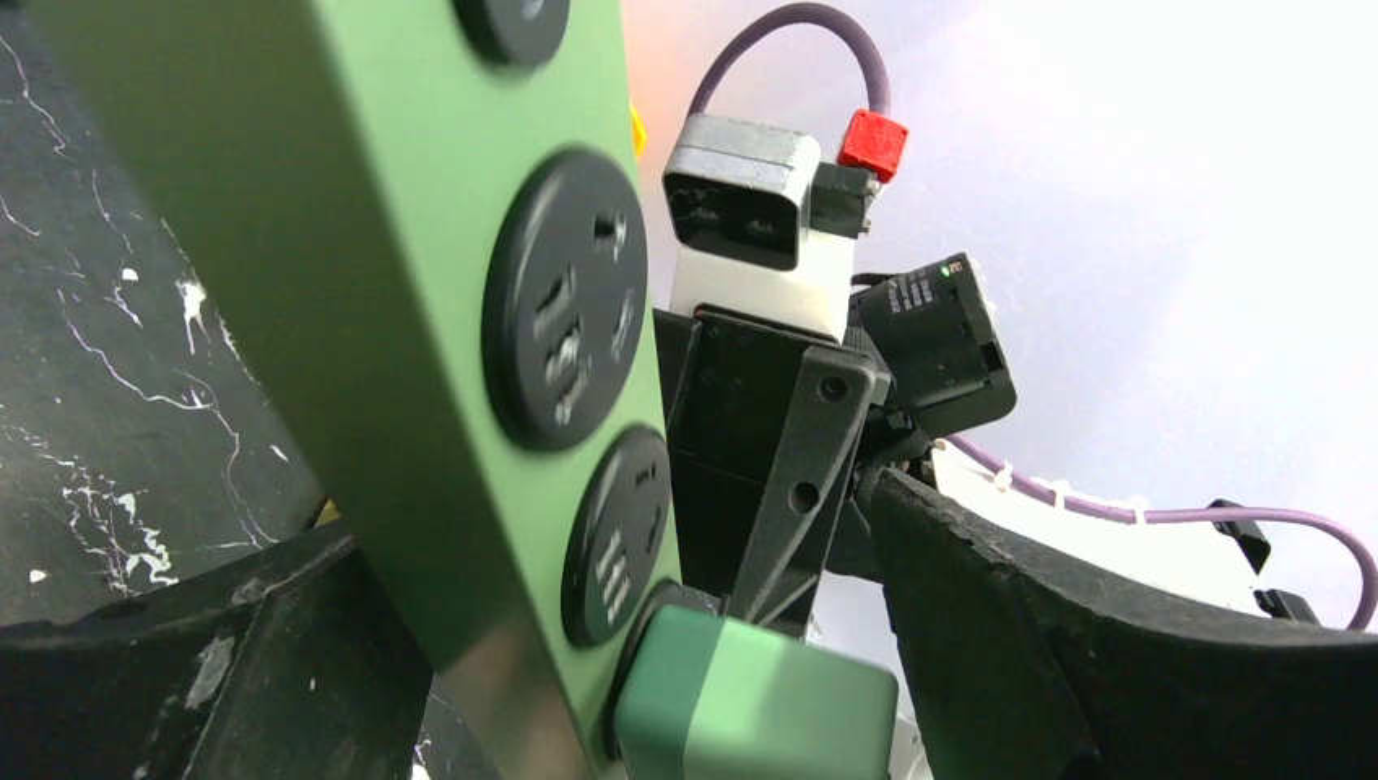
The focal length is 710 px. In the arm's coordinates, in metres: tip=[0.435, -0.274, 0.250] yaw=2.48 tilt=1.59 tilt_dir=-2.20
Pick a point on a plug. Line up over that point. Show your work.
Plug: at (756, 699)
Spot straight below the gripper: (84, 679)
Offset right in the image ≈ -0.013 m (measured in the arm's xy plane; from this camera angle, the point appears right of the landing spot)
Offset up in the image ≈ -0.053 m
Image right, in the arm's axes = (cos(yaw), sin(yaw)) = (cos(2.48), sin(2.48)) = (-0.789, 0.614)
Image up, in the arm's axes = (-sin(yaw), cos(yaw)) = (-0.614, -0.789)
Move = offset right · image right + offset up · image up = -0.013 · (-0.789, 0.614) + (-0.053) · (-0.614, -0.789) = (0.043, 0.034) m
Target = tip + move = (0.435, -0.274) + (0.043, 0.034) = (0.478, -0.240) m
Length of the move = √(0.043² + 0.034²) = 0.055 m
Lined up already (within 0.02 m)? 0.055 ≥ 0.02, so no
